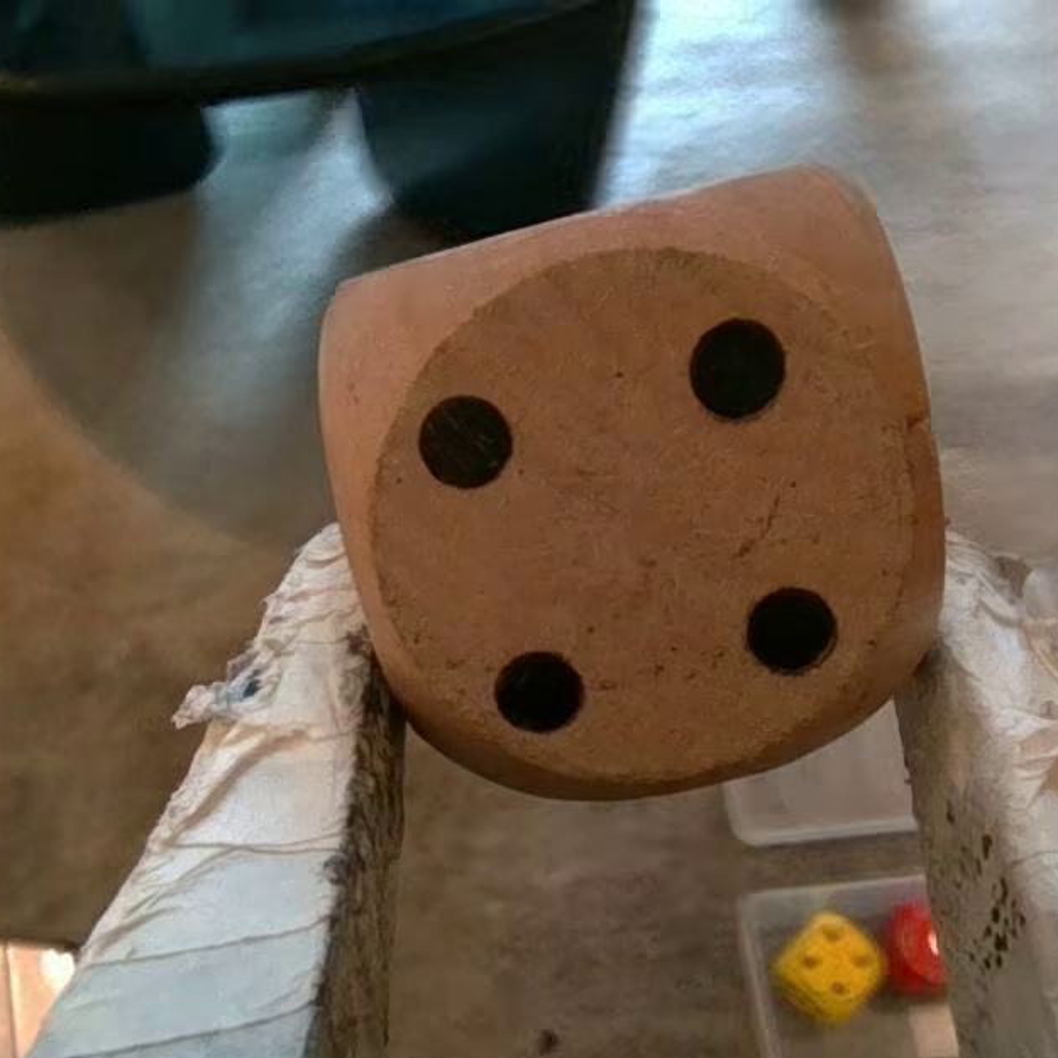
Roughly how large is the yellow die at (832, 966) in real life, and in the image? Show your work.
Physical size: about 6.2 cm
Endpoints: (798, 1006), (863, 933)
Size in the image = sqrt((863 - 798)^2 + (1006 - 933)^2) = 98 px
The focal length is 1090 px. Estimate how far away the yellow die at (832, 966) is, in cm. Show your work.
Distance from the camera = focal length * physical size / size in the image = 1090 * 6.2 / 98 = 69.0 cm
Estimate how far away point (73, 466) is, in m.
0.89
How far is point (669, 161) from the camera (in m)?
1.04
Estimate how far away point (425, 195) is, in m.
0.96
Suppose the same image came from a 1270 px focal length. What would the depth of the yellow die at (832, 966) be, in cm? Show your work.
Distance from the camera = focal length * physical size / size in the image = 1270 * 6.2 / 98 = 80.3 cm
